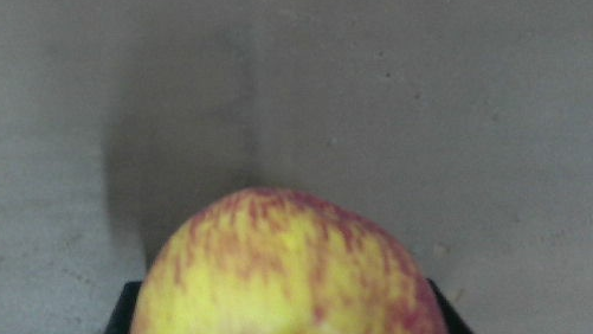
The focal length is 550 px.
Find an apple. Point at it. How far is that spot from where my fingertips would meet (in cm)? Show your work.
Where the fingertips would meet: at (276, 306), depth ≈ 16.0 cm
Apple: at (278, 290), depth ≈ 10.2 cm
Forward = object depth − fingertip depth = 10.2 − 16.0 = -5.8 cm
Right of the fingertips ≈ -0.4 cm
Down from the fingertips ≈ -2.4 cm
Total distance = √(forward² + right² + down²) = √((-5.8)² + (-0.4)² + (-2.4)²) = 6.3 cm
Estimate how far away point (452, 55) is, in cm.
14.7
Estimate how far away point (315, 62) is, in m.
0.146
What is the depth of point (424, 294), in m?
0.121
